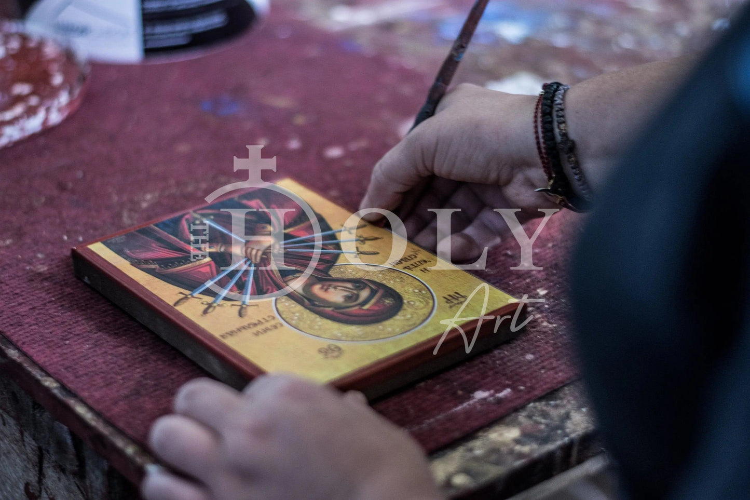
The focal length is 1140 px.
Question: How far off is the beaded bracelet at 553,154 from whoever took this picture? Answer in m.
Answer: About 0.583 m.

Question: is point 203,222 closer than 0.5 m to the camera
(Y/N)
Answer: N.

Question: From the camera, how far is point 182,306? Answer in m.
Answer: About 0.538 m.

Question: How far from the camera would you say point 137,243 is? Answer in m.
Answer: About 0.585 m.

